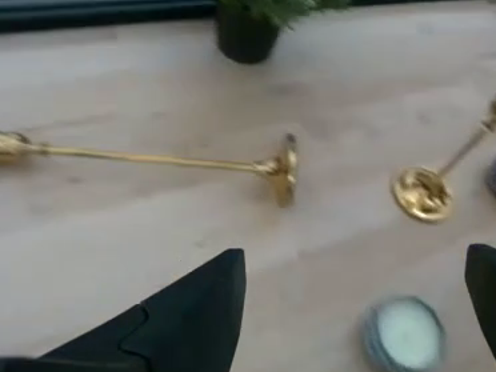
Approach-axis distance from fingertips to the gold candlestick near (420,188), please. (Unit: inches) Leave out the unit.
12.9
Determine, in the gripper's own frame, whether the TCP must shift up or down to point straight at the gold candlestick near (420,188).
down
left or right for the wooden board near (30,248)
left
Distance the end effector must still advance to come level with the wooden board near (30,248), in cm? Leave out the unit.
19.2
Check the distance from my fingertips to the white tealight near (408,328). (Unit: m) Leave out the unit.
0.262
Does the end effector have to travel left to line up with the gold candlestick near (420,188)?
No
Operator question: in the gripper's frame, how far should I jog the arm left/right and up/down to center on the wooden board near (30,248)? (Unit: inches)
8.9 left, 4.0 down
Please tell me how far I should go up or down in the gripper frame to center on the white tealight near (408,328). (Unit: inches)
6.7 down
